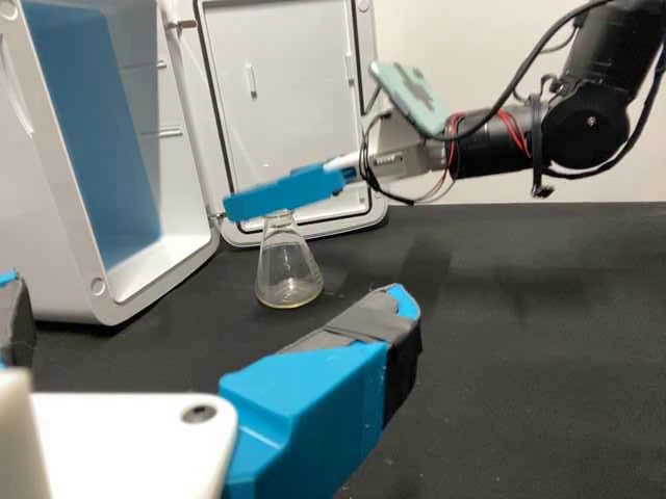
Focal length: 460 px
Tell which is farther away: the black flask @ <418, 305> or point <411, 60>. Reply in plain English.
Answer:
There isn't a black flask in this view.
Point <384, 202> is how far from point <385, 220>? Reply in plain English.
Answer:
From point <385, 220> to point <384, 202> it is 46 millimetres.
Estimate depth: point <123, 286>. Reply in plain English.
Answer:
Point <123, 286> has a depth from the camera of 568 millimetres.
How far apart, point to point, are point <553, 387> and the flask @ <286, 268>? Reply in plain English.
Answer:
The 3D distance between point <553, 387> and the flask @ <286, 268> comes to 287 millimetres.
